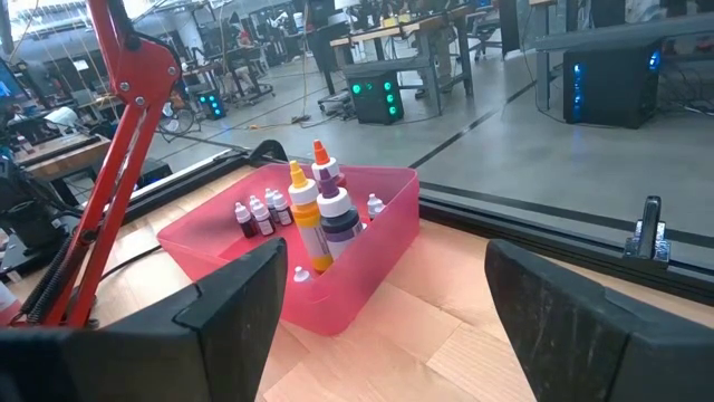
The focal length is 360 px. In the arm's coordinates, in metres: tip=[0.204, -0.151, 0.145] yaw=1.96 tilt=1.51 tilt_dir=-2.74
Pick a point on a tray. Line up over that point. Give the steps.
Tray: pixel (368, 240)
Where the gripper would land: below the image
Error right in the image ≈ -0.025 m
Error up in the image ≈ 0.173 m
Image right, in the arm's axes = (cos(yaw), sin(yaw)) = (cos(1.96), sin(1.96)) = (-0.379, 0.925)
Image up, in the arm's axes = (-sin(yaw), cos(yaw)) = (-0.925, -0.379)
Move = error right × image right + error up × image up = -0.025 × (-0.379, 0.925) + 0.173 × (-0.925, -0.379) = (-0.151, -0.089) m
New position = tip + move = (0.204, -0.151) + (-0.151, -0.089) = (0.053, -0.240) m
Length of the move = √((-0.151)² + (-0.089)²) = 0.175 m
Already lined up (within 0.02 m)? 0.175 ≥ 0.02, so no
